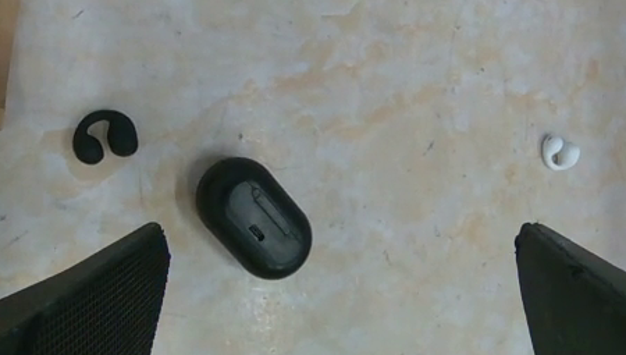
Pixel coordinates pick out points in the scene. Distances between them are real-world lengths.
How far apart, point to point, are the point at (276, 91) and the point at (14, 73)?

About 11.9 cm

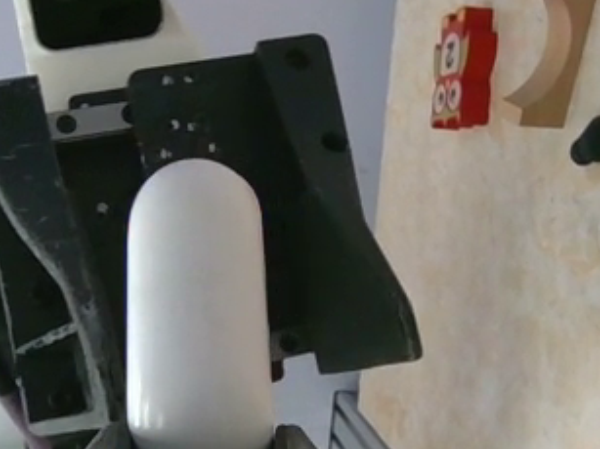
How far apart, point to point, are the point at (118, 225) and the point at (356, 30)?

About 57.1 cm

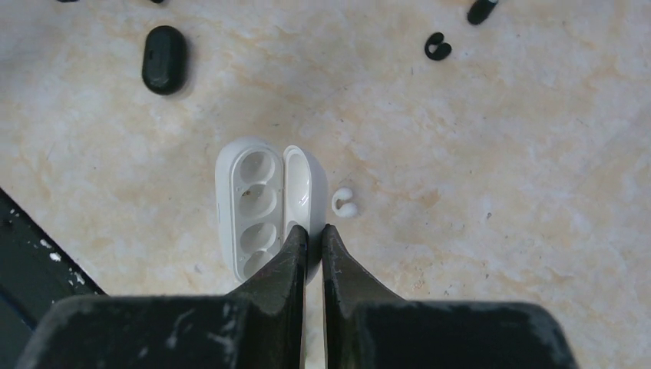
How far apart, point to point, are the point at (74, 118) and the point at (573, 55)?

About 50.2 cm

